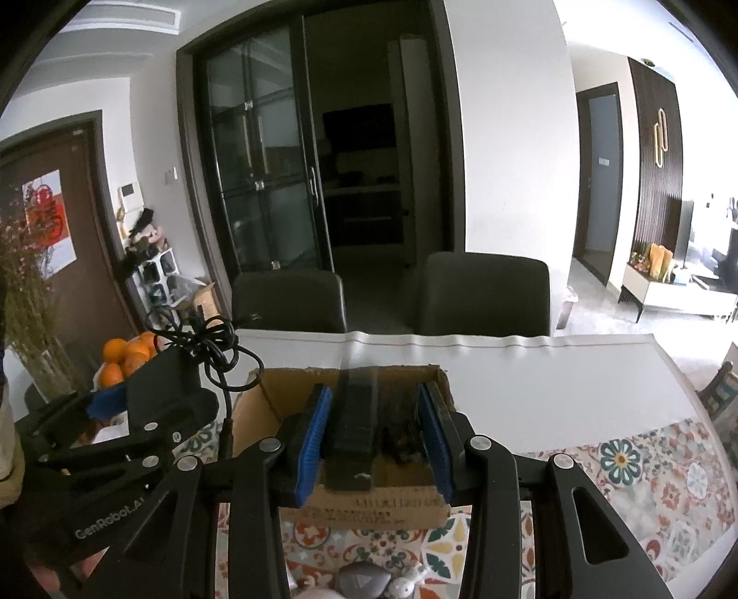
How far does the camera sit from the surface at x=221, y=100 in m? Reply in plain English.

1.14 m or so.

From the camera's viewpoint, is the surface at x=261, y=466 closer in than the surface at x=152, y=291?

Yes.

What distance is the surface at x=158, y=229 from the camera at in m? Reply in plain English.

Its depth is about 1.52 m.

